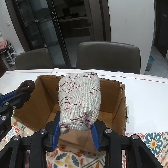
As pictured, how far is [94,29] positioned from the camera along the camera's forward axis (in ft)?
3.969

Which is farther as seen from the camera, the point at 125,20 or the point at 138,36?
the point at 138,36

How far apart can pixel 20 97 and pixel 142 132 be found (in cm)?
34.3

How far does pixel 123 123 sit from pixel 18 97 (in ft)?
0.561

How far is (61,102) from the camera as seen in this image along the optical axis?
0.114 m

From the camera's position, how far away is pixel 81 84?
0.125 meters

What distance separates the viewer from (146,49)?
997 millimetres

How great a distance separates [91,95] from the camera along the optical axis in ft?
0.354

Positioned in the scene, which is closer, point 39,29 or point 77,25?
point 39,29

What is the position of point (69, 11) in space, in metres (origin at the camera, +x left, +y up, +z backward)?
(0.452, 2.686, -2.566)

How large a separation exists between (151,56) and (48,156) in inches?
78.70

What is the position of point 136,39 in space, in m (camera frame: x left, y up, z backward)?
(-0.694, 0.586, -0.952)

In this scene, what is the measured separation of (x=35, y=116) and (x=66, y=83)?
6.97 inches

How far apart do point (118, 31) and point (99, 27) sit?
30.8 centimetres

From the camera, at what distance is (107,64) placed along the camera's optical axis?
1.633 ft

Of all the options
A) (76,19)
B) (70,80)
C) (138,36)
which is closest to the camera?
(70,80)

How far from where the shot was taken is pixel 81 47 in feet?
1.643

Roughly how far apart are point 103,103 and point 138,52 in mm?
363

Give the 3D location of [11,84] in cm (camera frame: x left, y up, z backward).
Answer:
(51.4, 0.8, -50.9)

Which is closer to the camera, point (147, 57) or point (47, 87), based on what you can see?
point (47, 87)

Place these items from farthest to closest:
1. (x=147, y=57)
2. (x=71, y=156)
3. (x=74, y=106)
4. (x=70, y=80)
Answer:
(x=147, y=57) → (x=71, y=156) → (x=70, y=80) → (x=74, y=106)

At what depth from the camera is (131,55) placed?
438mm

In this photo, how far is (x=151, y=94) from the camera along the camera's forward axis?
325 mm
